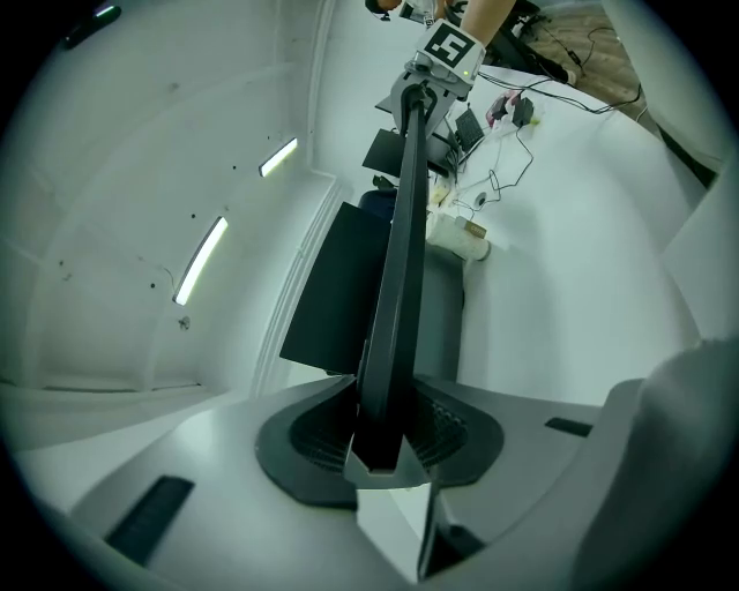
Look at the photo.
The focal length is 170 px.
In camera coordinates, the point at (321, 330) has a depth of 48.1 cm.
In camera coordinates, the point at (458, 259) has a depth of 54.7 cm.
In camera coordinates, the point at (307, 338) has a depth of 46.0 cm.
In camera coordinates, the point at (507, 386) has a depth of 27.5 cm.
